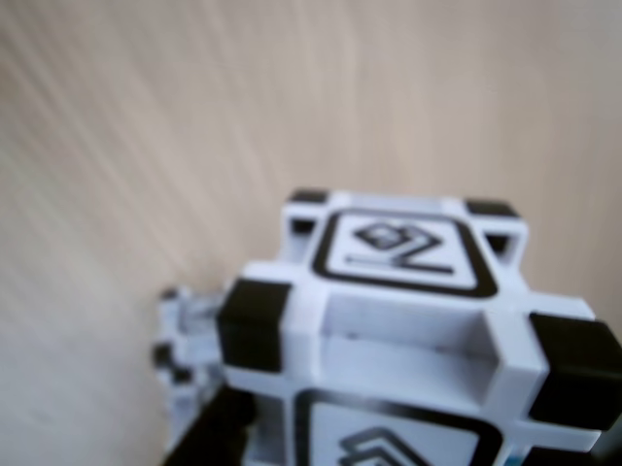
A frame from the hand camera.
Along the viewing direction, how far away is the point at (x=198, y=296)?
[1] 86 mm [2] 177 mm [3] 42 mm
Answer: 2
